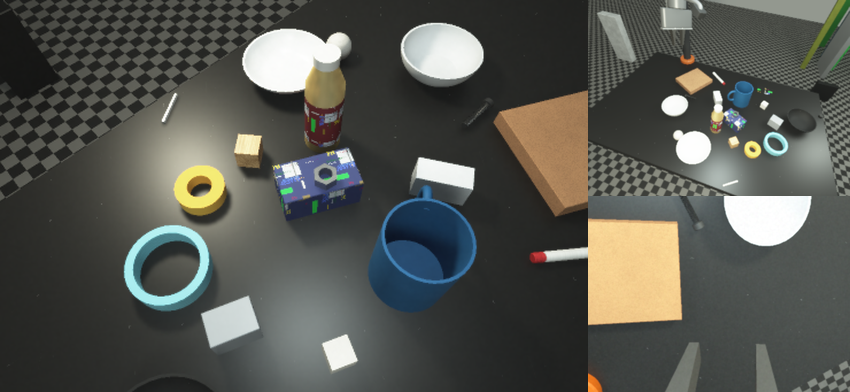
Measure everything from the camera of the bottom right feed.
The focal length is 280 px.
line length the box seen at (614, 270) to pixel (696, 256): 110 mm
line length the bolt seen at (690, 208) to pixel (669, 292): 118 mm
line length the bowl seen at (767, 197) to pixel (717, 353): 267 mm
